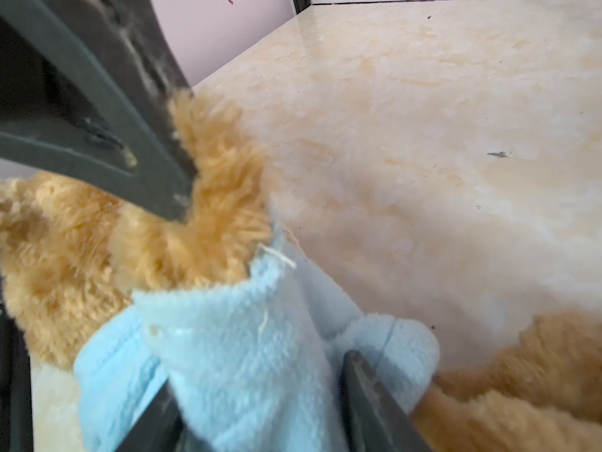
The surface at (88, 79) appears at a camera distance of 0.056 m.
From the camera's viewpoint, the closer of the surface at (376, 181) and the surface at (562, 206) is the surface at (562, 206).
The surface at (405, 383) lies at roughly 0.096 m from the camera.
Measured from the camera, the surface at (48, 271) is 0.118 m away.
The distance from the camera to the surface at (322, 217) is 0.286 m.
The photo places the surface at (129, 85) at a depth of 0.057 m.
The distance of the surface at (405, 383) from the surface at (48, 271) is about 0.136 m.
